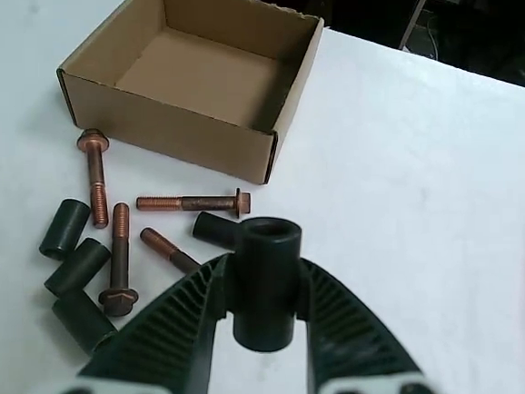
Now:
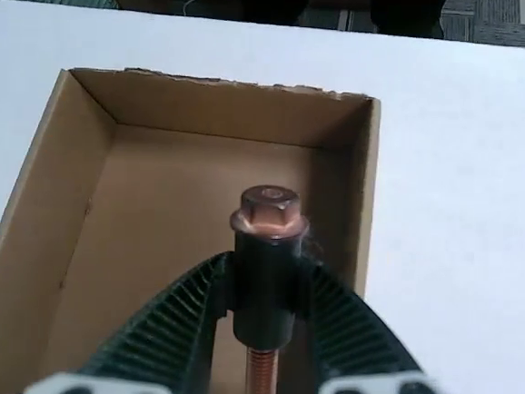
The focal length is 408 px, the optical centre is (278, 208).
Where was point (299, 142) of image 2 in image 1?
[274, 56]
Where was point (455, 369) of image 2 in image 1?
[344, 163]
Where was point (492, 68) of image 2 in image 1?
[385, 55]
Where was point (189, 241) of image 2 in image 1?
[199, 84]
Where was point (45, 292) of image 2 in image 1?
[107, 79]
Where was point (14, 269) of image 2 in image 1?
[104, 45]
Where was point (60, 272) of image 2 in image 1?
[116, 76]
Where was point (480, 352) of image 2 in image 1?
[359, 159]
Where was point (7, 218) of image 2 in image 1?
[112, 16]
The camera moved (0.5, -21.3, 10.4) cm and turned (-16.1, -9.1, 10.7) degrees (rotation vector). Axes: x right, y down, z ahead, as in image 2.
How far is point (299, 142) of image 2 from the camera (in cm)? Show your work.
In image 1: (274, 56)
Lens distortion: small
With the camera's turn undone = (274, 56) rotated by (16.1, 9.1, -10.7) degrees = (299, -98)
Shift in y = -98 - 142 = -240 px
Pixels from centre = -98 - 208 = -306 px
Depth = (focal length × move down - pixels from centre × move ahead) / shift = (408 × (-21.3) - (-306) × 10.4) / (-240) = (-8690.4 - (-3182.4)) / (-240) = -5508 / (-240) = 22.9 cm
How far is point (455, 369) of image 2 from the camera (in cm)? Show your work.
In image 1: (344, 163)
Lens distortion: small
With the camera's turn undone = (344, 163) rotated by (16.1, 9.1, -10.7) degrees = (399, 16)
Shift in y = 16 - 369 = -353 px
Pixels from centre = 16 - 208 = -192 px
Depth = (focal length × move down - pixels from centre × move ahead) / shift = (408 × (-21.3) - (-192) × 10.4) / (-353) = (-8690.4 - (-1996.8)) / (-353) = -6693.6 / (-353) = 19.0 cm
